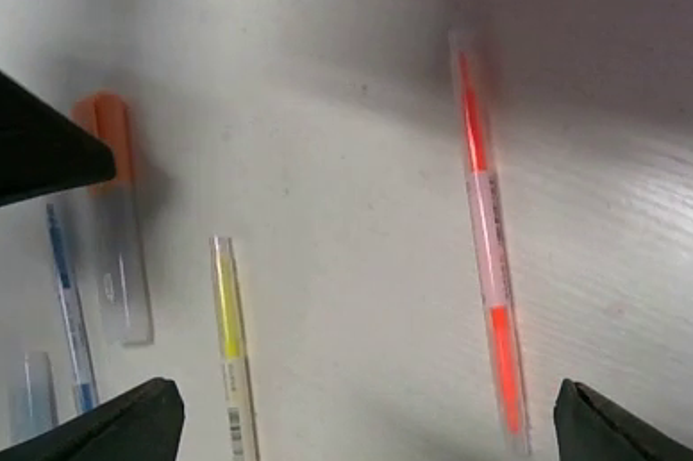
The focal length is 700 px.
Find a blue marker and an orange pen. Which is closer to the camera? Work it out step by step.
Blue marker: at (65, 274), depth: about 35.5 cm
Orange pen: at (481, 174), depth: about 25.1 cm
Comparison: 25.1 < 35.5
Closer to the camera: orange pen
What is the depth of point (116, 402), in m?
0.128
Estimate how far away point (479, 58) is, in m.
0.253
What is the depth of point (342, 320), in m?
0.285
